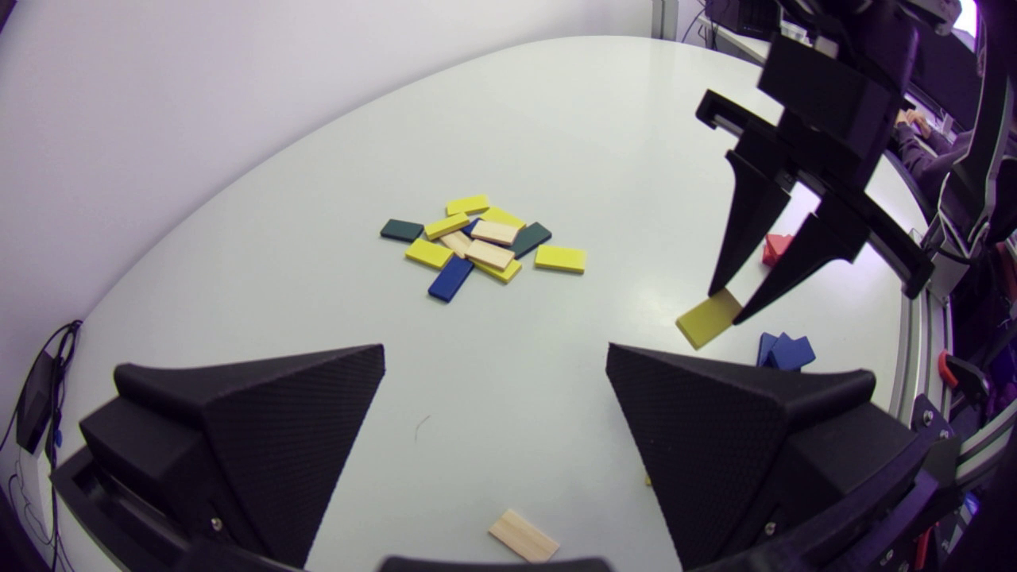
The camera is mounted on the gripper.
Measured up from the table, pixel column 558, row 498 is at 0.0 cm.
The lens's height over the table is 23.5 cm.
